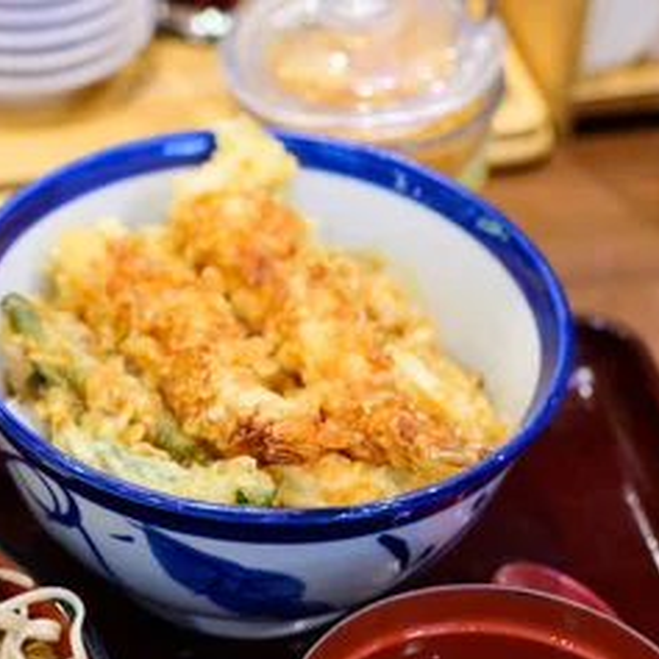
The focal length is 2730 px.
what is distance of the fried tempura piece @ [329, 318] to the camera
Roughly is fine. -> around 32 inches
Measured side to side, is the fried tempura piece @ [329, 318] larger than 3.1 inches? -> no
